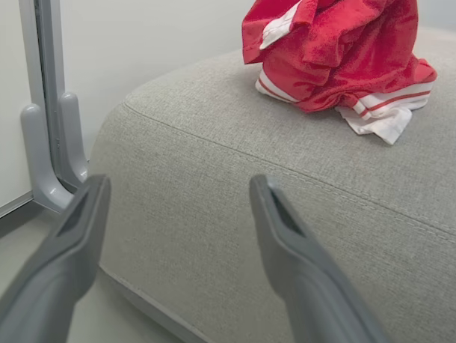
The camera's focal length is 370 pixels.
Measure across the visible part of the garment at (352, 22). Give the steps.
Actual size ≈ 15.8 cm
Endpoints: (243, 22), (417, 22)
Size in pixels = 417 - 243 = 174 px
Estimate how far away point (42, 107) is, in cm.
63.2
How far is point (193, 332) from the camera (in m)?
0.417
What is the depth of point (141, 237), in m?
0.402
